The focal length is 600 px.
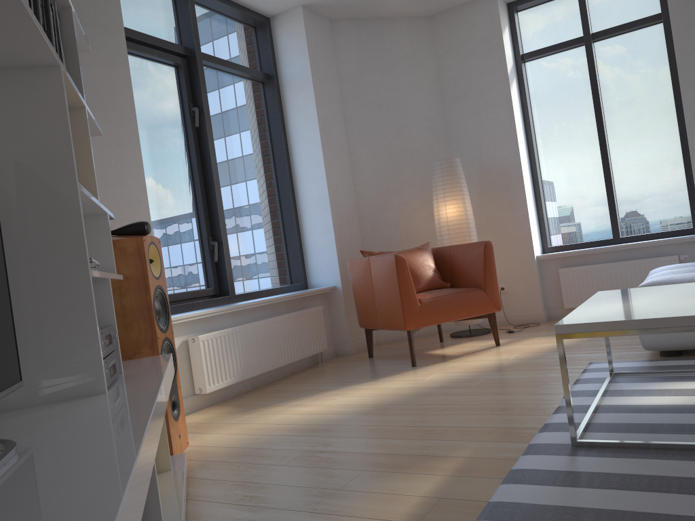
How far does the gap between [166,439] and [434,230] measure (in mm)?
3807

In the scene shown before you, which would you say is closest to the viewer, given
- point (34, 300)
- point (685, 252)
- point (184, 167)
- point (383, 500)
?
point (34, 300)

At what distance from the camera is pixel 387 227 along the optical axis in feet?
18.2

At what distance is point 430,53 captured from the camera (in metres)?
5.72

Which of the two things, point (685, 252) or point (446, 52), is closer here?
point (685, 252)

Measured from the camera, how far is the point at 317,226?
5169mm

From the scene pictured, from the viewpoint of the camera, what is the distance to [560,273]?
5326mm

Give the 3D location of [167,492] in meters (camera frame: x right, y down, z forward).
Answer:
(-0.61, 0.79, 2.05)

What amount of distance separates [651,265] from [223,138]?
11.9ft

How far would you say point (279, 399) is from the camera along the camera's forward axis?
3685mm

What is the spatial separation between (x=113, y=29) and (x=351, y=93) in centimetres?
256

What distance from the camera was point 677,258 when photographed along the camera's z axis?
4.86 m

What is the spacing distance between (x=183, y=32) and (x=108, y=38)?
4.06ft

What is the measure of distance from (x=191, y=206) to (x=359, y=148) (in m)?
1.82

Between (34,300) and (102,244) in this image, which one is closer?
(34,300)

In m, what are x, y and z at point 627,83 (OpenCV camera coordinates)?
(2.49, -1.57, 5.35)

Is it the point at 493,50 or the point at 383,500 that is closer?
the point at 383,500

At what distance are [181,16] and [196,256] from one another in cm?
178

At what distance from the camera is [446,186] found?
5.18 metres

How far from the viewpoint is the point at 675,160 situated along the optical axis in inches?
205

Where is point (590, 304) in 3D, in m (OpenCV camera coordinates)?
(1.04, 0.19, 2.58)

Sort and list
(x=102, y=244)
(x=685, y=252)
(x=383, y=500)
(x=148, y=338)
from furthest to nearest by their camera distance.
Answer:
(x=685, y=252), (x=148, y=338), (x=102, y=244), (x=383, y=500)

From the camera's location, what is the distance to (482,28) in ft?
18.0
